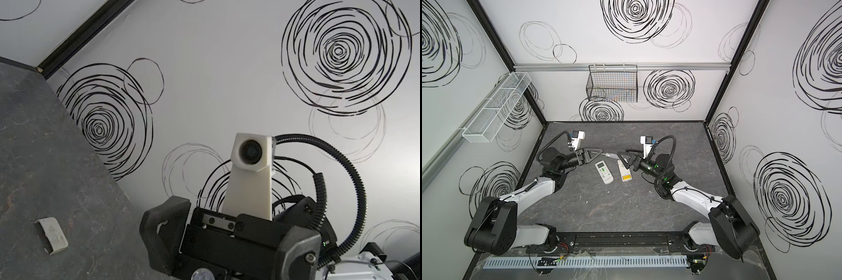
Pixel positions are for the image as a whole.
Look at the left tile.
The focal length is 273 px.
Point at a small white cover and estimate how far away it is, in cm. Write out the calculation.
Pixel: (51, 235)
Edges: (44, 217), (60, 251)
Size in pixels = sqrt((60 - 44)^2 + (251 - 217)^2) = 38 px
Real size: about 5.7 cm
Distance from the camera = focal length * real size / size in pixels = 273 * 5.7 / 38 = 41.0 cm
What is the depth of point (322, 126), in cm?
74.2
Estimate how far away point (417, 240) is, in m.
0.753
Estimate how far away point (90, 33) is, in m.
0.752
